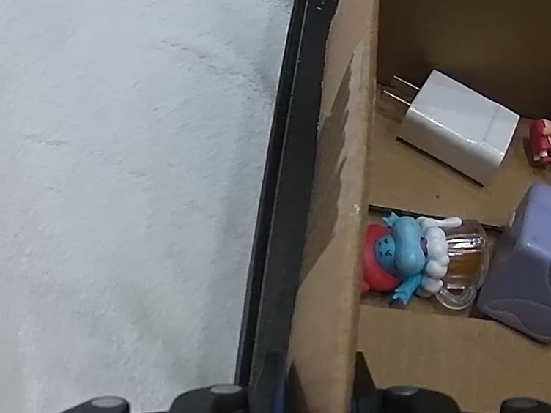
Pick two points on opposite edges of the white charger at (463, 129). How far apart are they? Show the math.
True size ≈ 4.7 cm
Opposite edges: (411, 100), (505, 152)
Size in pixels = √((505 − 411)² + (152 − 100)²) = 107 px
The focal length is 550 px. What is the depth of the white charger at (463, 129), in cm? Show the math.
Depth = focal length × true size / size in pixels = 550 × 4.7 / 107 = 24.2 cm
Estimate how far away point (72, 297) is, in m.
0.21
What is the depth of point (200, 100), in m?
0.26
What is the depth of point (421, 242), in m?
0.21
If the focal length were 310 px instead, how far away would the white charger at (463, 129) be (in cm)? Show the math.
Depth = focal length × true size / size in pixels = 310 × 4.7 / 107 = 13.6 cm
